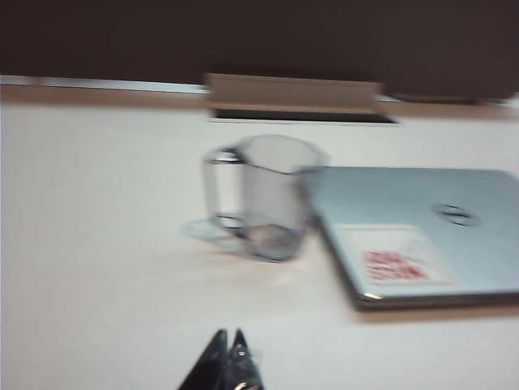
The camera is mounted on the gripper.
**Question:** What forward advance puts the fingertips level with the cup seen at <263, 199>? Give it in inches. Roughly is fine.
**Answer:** 8

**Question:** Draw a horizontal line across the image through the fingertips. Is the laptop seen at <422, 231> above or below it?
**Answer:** above

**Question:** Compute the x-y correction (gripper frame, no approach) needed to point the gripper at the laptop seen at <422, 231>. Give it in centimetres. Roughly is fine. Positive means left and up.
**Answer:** -17, -14

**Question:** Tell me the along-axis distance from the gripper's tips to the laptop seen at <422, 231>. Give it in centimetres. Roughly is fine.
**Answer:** 26

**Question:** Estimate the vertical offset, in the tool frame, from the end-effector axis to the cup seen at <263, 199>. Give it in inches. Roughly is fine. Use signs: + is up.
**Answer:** -3

